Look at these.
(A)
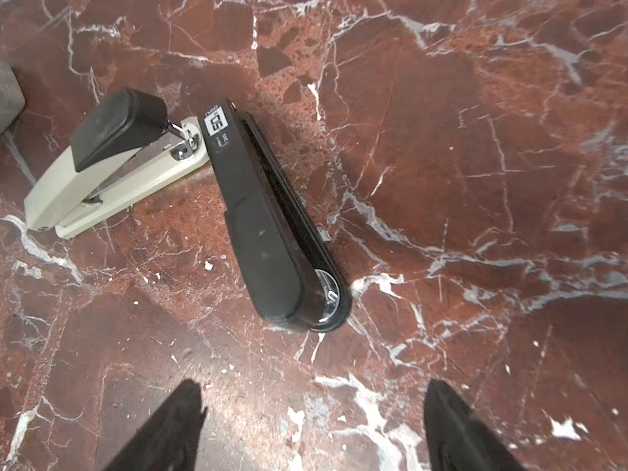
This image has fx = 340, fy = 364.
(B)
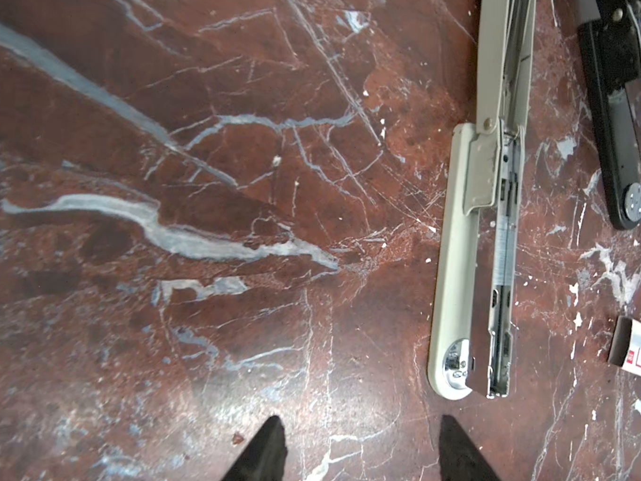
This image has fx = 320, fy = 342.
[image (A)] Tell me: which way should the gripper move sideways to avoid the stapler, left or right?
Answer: right
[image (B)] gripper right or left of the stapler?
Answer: left
